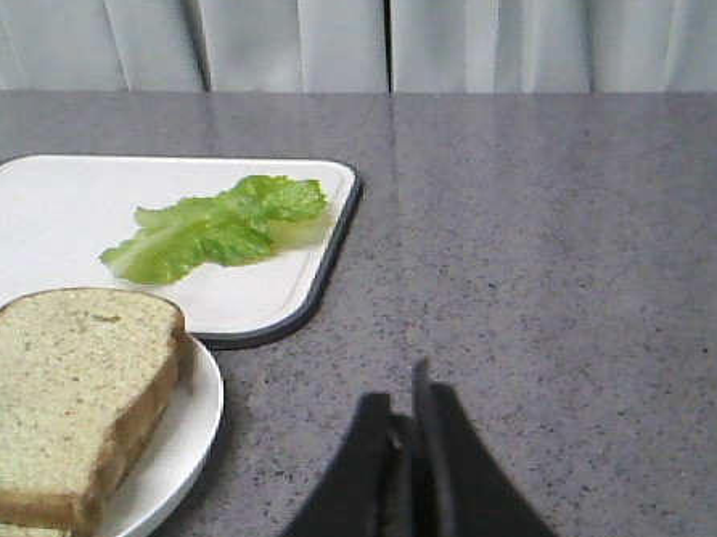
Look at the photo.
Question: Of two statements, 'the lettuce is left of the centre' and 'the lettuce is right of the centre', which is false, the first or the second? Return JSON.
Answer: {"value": "the second"}

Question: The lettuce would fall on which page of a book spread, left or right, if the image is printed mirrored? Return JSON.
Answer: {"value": "right"}

